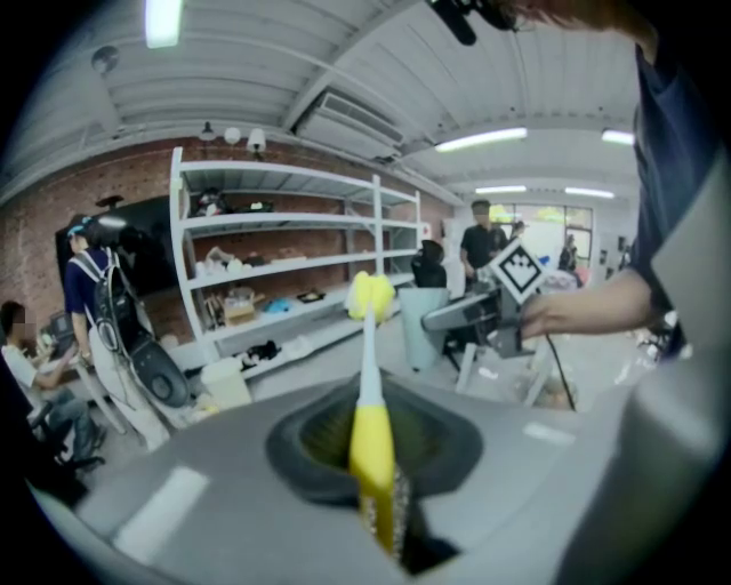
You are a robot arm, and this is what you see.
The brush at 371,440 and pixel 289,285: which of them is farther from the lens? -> Of the brush at 371,440 and pixel 289,285, the camera is farther from pixel 289,285.
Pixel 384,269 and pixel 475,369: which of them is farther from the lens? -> Of pixel 384,269 and pixel 475,369, the camera is farther from pixel 384,269.
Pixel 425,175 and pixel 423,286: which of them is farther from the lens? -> Of pixel 425,175 and pixel 423,286, the camera is farther from pixel 425,175.
